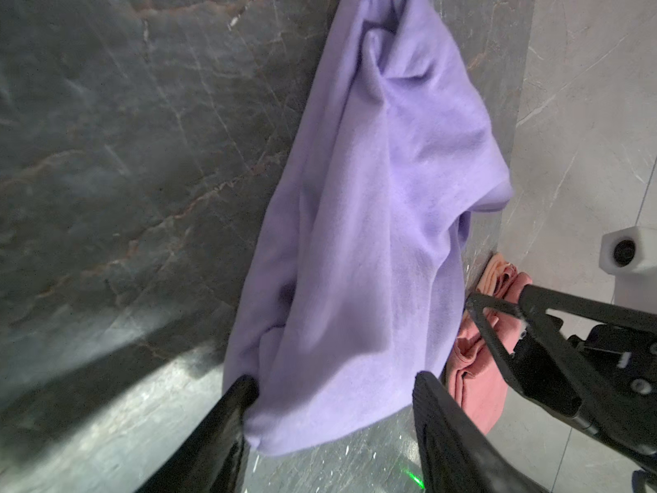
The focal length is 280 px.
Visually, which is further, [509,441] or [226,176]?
[509,441]

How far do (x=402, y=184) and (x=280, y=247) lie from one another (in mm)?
62

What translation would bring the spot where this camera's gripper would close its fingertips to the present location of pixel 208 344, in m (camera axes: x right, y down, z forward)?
(-0.047, -0.013, 0.011)

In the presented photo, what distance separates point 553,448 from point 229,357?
827 millimetres

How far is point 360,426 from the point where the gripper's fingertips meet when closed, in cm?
3.4

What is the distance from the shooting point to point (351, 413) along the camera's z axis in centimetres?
11.1

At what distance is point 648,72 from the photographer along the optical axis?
1.192ft

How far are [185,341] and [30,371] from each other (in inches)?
1.45

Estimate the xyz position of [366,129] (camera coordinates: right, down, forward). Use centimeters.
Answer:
(1.5, -4.3, 10.6)

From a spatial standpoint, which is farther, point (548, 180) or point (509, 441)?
point (509, 441)

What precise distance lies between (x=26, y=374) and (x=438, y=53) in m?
0.167

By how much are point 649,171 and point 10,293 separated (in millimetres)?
652

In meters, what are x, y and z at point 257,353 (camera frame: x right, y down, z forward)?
(-0.027, 0.038, 0.107)

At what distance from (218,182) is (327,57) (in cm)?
6.6

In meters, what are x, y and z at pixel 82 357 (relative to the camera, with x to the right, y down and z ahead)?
(-0.068, 0.029, 0.079)

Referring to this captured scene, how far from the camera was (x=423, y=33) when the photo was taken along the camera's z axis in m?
0.111

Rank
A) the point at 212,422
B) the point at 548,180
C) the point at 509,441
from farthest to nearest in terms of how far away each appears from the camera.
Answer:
1. the point at 509,441
2. the point at 548,180
3. the point at 212,422

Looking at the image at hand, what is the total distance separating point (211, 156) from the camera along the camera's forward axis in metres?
0.093

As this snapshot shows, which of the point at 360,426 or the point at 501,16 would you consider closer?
the point at 360,426

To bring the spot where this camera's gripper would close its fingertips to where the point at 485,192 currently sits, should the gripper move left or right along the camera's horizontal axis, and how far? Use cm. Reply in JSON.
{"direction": "right", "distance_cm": 8.6}

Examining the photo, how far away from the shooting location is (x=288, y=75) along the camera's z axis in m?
0.108

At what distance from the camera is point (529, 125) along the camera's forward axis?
469mm

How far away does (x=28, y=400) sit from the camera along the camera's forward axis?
73 mm

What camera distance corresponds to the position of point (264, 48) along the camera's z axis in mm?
98

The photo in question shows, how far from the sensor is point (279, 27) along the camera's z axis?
0.101 m

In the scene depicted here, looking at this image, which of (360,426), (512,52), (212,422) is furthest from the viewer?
(512,52)

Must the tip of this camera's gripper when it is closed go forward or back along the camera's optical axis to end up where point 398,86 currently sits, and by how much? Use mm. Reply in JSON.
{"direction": "forward", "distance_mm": 19}
